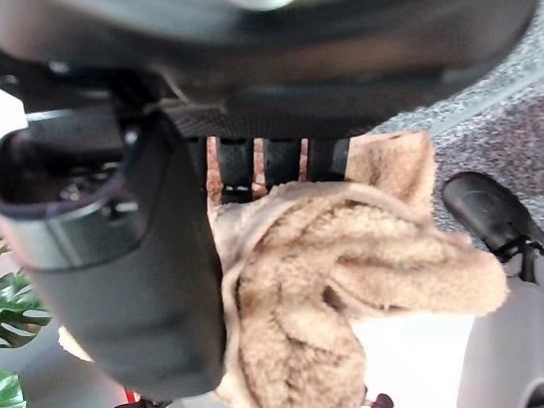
[INFO] depth at the spot at <196, 288>: 8 centimetres
[INFO] Euclidean the spot at <307, 271>–the spot at <223, 400>: 5 centimetres
[INFO] camera range gap the spot at <512, 292> over the spot at <196, 280>: 23 centimetres
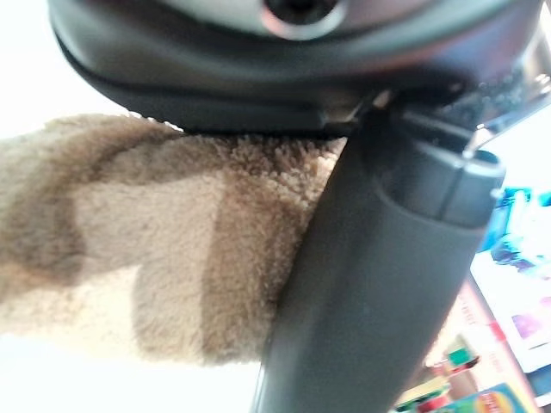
[INFO] depth at the spot at <151, 122>: 8 centimetres
[INFO] Euclidean the spot at <442, 327>–the spot at <240, 328>: 5 centimetres
[INFO] camera range gap the spot at <240, 328> over the spot at <492, 121>: 2 centimetres
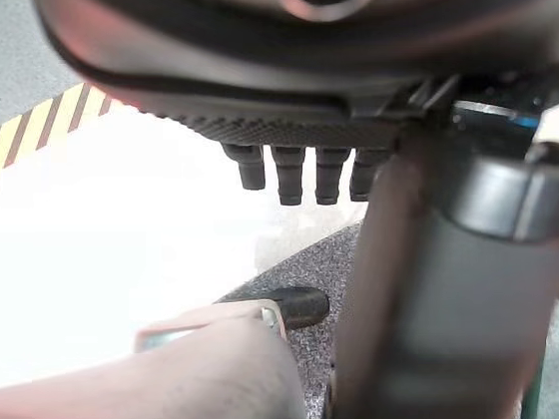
[INFO] depth at the spot at <219, 212>: 58 centimetres
[INFO] Euclidean the spot at <154, 273>–the spot at <222, 299>: 13 centimetres
[INFO] camera range gap the spot at <222, 299> over the spot at <58, 34>: 49 centimetres
